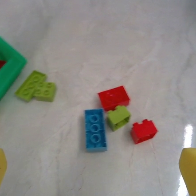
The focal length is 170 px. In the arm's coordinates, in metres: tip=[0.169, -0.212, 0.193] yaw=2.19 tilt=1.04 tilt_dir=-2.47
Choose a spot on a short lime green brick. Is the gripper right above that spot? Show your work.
Short lime green brick: at (118, 116)
Spot straight below the gripper: (102, 188)
Gap right in the image ≈ 0.029 m
Gap up in the image ≈ 0.094 m
Image right, in the arm's axes = (cos(yaw), sin(yaw)) = (cos(2.19), sin(2.19)) = (-0.580, 0.814)
Image up, in the arm's axes = (-sin(yaw), cos(yaw)) = (-0.814, -0.580)
Move = gap right × image right + gap up × image up = 0.029 × (-0.580, 0.814) + 0.094 × (-0.814, -0.580) = (-0.093, -0.031) m
Target = tip + move = (0.169, -0.212) + (-0.093, -0.031) = (0.076, -0.243) m
Distance to move = √((-0.093)² + (-0.031)²) = 0.098 m
Lined up (within 0.02 m)? 0.098 ≥ 0.02, so no
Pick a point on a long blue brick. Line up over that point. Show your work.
Long blue brick: at (96, 130)
Spot straight below the gripper: (102, 188)
Gap right in the image ≈ -0.007 m
Gap up in the image ≈ 0.078 m
Image right, in the arm's axes = (cos(yaw), sin(yaw)) = (cos(2.19), sin(2.19)) = (-0.580, 0.814)
Image up, in the arm's axes = (-sin(yaw), cos(yaw)) = (-0.814, -0.580)
Move = gap right × image right + gap up × image up = -0.007 × (-0.580, 0.814) + 0.078 × (-0.814, -0.580) = (-0.059, -0.051) m
Target = tip + move = (0.169, -0.212) + (-0.059, -0.051) = (0.110, -0.263) m
Distance to move = √((-0.059)² + (-0.051)²) = 0.078 m
Lined up before moving (within 0.02 m)? 0.078 ≥ 0.02, so no
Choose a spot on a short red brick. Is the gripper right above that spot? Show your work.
Short red brick: at (143, 131)
Spot straight below the gripper: (102, 188)
Gap right in the image ≈ 0.063 m
Gap up in the image ≈ 0.069 m
Image right, in the arm's axes = (cos(yaw), sin(yaw)) = (cos(2.19), sin(2.19)) = (-0.580, 0.814)
Image up, in the arm's axes = (-sin(yaw), cos(yaw)) = (-0.814, -0.580)
Move = gap right × image right + gap up × image up = 0.063 × (-0.580, 0.814) + 0.069 × (-0.814, -0.580) = (-0.093, 0.011) m
Target = tip + move = (0.169, -0.212) + (-0.093, 0.011) = (0.076, -0.201) m
Distance to move = √((-0.093)² + 0.011²) = 0.094 m
Lined up (within 0.02 m)? 0.094 ≥ 0.02, so no
